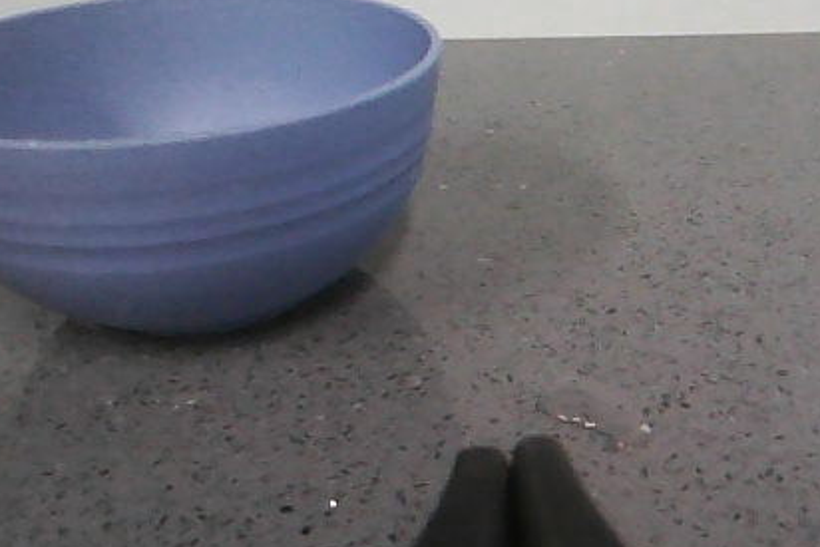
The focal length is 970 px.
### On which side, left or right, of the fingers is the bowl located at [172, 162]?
Left

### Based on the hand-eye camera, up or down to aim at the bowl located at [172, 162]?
Up

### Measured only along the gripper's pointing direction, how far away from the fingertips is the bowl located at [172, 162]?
4.2 inches

